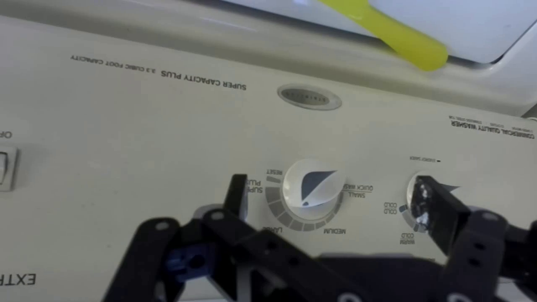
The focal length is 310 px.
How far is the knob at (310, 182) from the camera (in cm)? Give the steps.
True size ≈ 3.9 cm
Edges: (281, 189), (344, 175)
Size in the image = √((344 - 281)² + (189 - 175)²) = 65 px
Distance from the camera = focal length × true size / size in the image = 310 × 3.9 / 65 = 18.6 cm
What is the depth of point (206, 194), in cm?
17.9
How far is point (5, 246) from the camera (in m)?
0.15
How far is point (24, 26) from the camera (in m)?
0.17
